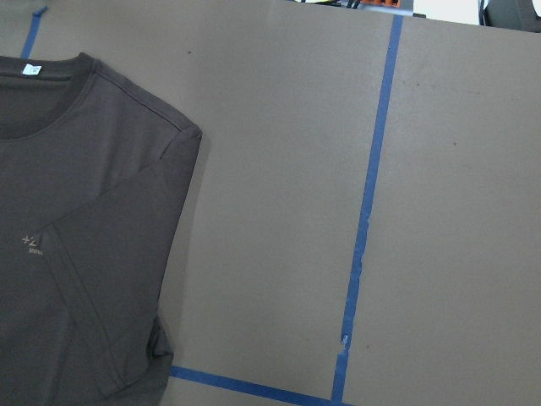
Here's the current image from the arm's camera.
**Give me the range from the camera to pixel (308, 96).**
roughly 412 mm

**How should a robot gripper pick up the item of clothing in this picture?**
It should pinch the fabric gently at an edge and lift slowly to avoid unfolding it.

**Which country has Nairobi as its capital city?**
Kenya

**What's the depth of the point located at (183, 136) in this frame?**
roughly 407 mm

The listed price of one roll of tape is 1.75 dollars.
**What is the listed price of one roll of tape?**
The listed price of one roll of tape is 1.75 dollars.

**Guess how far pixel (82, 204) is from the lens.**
roughly 401 mm

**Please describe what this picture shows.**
The picture shows a dark grey garment with one sleeve folded inward, lying on a plain light surface marked with strips of blue tape.

